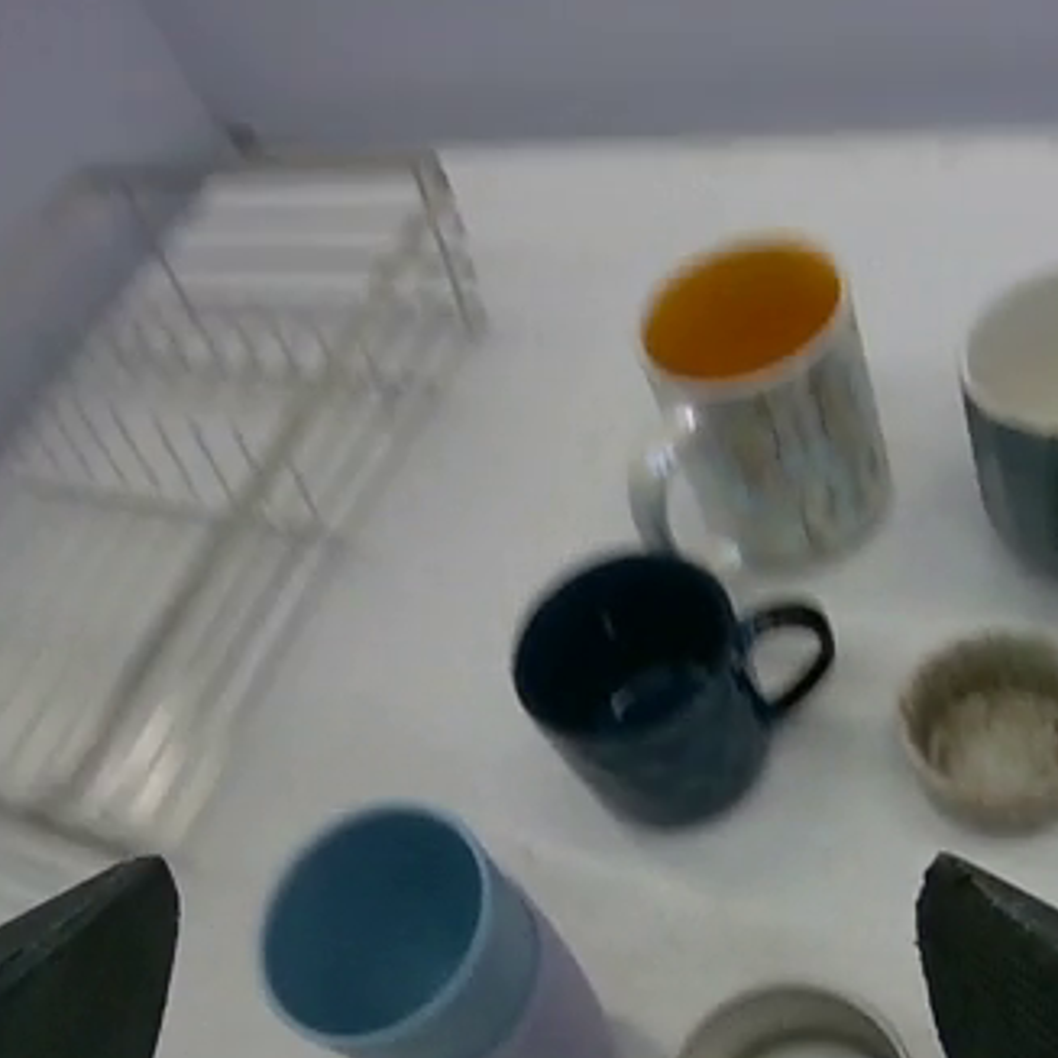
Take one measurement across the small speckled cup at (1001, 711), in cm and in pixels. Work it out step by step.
Actual size ≈ 7.6 cm
Edges: (1001, 632), (1001, 833)
Size in pixels = 833 - 632 = 201 px
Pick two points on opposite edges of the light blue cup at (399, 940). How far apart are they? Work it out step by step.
Actual size ≈ 8.5 cm
Edges: (286, 877), (524, 1009)
Size in pixels = √((524 - 286)² + (1009 - 877)²) = 272 px
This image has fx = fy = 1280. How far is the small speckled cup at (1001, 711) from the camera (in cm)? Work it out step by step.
Distance = focal length × actual size / size in pixels = 1280 × 7.6 / 201 = 48.4 cm
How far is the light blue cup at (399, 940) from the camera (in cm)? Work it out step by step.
Distance = focal length × actual size / size in pixels = 1280 × 8.5 / 272 = 40.0 cm
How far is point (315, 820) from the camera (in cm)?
60.1
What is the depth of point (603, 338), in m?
0.707
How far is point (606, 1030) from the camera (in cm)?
47.8
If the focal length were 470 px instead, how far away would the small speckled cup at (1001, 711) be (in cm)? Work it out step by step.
Distance = focal length × actual size / size in pixels = 470 × 7.6 / 201 = 17.8 cm
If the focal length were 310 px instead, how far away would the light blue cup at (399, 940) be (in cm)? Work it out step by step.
Distance = focal length × actual size / size in pixels = 310 × 8.5 / 272 = 9.7 cm
